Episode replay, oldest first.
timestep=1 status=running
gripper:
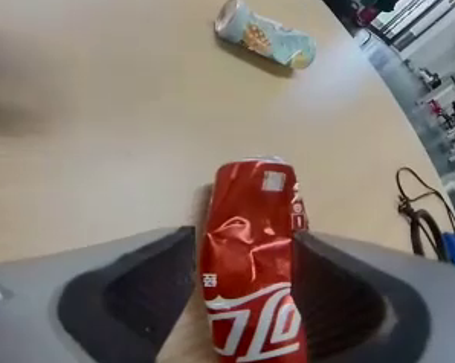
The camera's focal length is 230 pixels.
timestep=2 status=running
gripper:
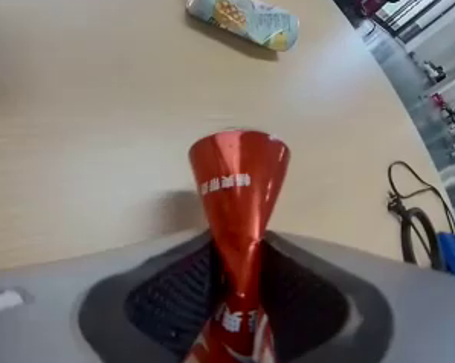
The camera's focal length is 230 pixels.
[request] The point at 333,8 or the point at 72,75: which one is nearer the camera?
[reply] The point at 72,75
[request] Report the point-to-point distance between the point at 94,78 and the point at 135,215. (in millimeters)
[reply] Approx. 109 mm
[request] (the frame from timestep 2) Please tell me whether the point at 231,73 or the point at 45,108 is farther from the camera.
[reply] The point at 231,73
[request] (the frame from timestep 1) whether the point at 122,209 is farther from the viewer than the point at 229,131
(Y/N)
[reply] N
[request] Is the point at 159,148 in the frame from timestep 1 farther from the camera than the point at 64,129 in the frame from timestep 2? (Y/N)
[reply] Y
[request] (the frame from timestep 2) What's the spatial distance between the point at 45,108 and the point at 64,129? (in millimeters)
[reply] Approx. 21 mm
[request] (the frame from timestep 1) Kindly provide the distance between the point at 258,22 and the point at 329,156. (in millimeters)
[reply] Approx. 194 mm
